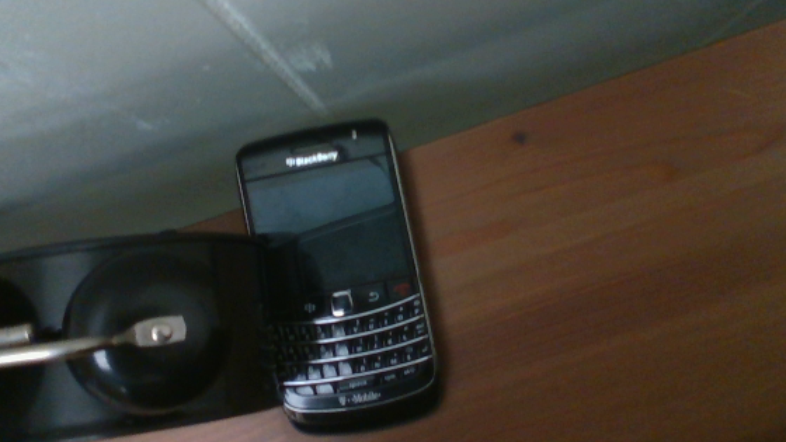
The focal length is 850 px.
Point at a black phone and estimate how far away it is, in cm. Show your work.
Position in the image: (354, 359)
Endpoints: (312, 130), (365, 424)
Size in the image = √((365 - 312)² + (424 - 130)²) = 299 px
Actual size ≈ 9.5 cm
Distance from the camera = focal length × actual size / size in the image = 850 × 9.5 / 299 = 27.0 cm
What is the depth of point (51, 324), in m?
0.204
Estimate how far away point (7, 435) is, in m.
0.203
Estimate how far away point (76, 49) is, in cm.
18.4
